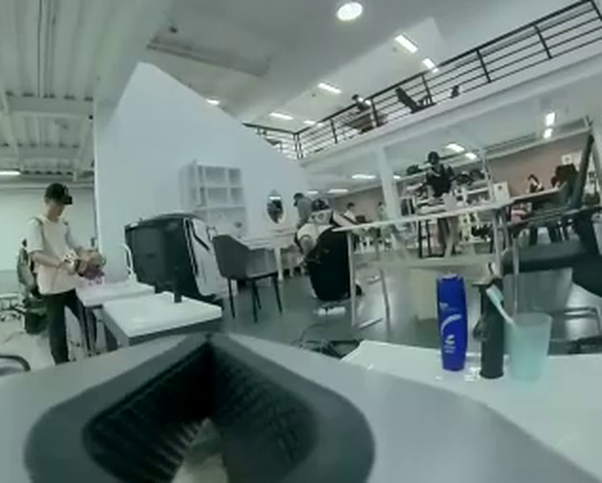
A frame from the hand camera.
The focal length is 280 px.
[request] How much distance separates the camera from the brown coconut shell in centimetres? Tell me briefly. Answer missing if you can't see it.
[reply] missing
[request] Locate a blue bottle with one point. Answer missing if you can't see it.
[reply] (451,324)
